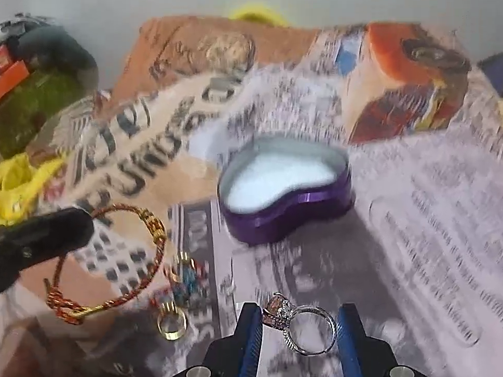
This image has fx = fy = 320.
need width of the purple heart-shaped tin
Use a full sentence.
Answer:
Edge to edge, the purple heart-shaped tin spans 9.8 cm.
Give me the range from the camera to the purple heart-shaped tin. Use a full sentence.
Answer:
The estimated depth of the purple heart-shaped tin from the camera is 21.7 cm.
